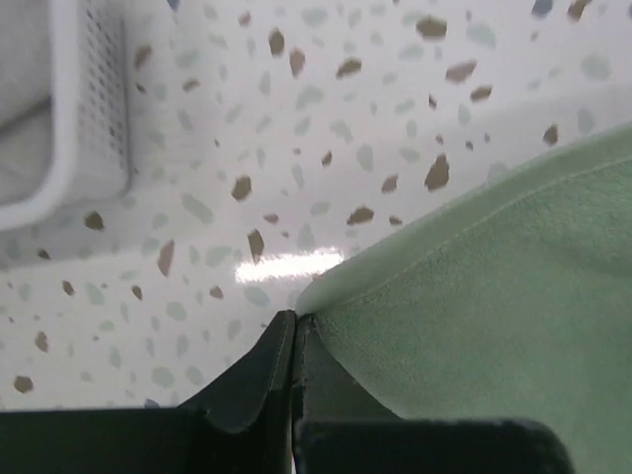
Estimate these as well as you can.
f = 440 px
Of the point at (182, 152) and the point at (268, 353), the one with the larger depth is the point at (182, 152).
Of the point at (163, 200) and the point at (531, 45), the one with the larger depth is the point at (163, 200).
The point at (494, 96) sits 11 inches from the camera.
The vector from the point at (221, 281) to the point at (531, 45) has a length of 10 inches.
